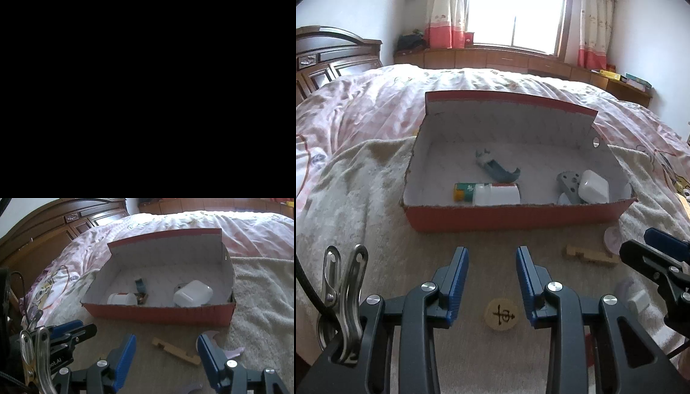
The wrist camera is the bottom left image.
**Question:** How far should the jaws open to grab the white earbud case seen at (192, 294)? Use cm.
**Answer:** I'd put it at 5.9 centimetres.

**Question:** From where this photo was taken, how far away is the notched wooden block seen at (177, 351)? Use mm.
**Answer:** It's 175 millimetres away.

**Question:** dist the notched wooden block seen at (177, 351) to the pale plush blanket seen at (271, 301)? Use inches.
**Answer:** It's about 7.5 inches.

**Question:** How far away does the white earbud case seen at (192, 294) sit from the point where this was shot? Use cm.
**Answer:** It's 18.8 centimetres away.

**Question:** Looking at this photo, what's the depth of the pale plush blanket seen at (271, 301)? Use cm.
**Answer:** 19.3 centimetres.

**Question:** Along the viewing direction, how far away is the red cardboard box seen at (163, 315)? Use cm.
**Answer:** It's roughly 19.5 centimetres from the lens.

